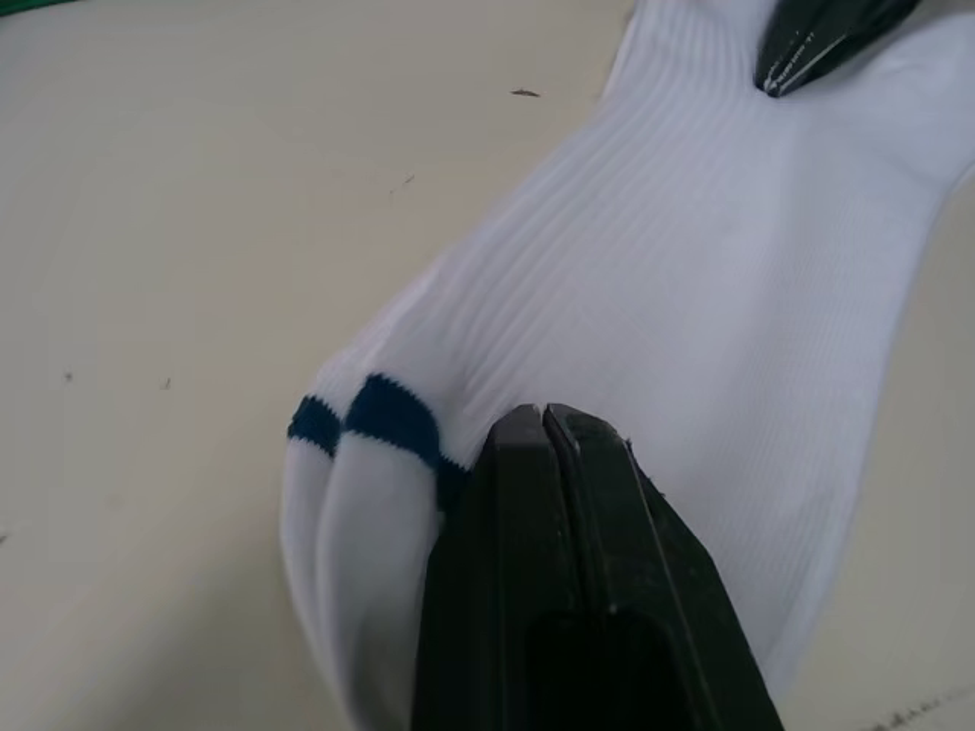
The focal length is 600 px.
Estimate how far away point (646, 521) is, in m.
0.064
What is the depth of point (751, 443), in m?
0.104
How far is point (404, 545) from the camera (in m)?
0.074
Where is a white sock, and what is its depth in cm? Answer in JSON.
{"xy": [692, 280], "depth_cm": 11.8}
